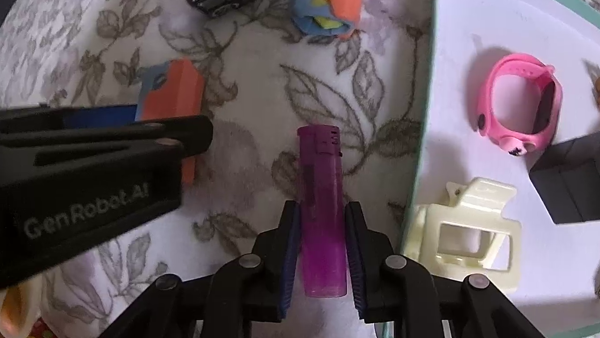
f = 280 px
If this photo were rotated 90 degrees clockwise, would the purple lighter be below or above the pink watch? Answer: Above
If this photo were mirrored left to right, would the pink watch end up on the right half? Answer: No
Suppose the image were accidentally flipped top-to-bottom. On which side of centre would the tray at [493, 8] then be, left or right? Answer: Right
